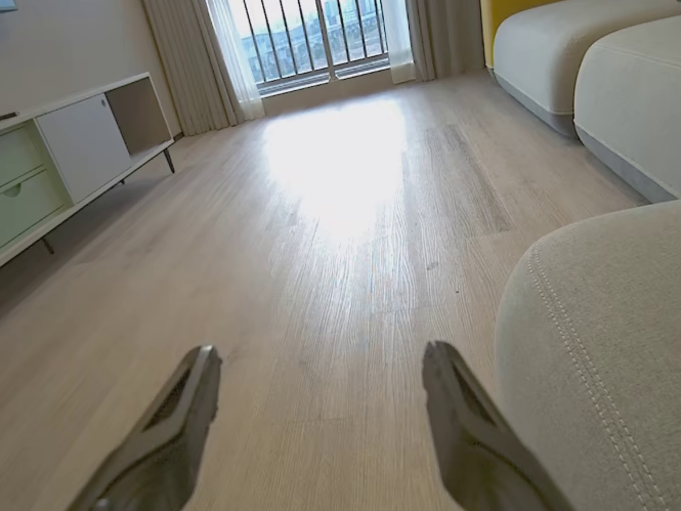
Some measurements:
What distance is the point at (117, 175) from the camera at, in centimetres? 204.2 centimetres
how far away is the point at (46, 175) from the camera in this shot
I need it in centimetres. 167.4 centimetres
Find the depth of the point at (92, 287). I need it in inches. 60.2 inches
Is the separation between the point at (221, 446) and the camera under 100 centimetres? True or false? true
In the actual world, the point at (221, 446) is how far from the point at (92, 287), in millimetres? 948 millimetres
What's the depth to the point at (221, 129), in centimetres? 346.8 centimetres
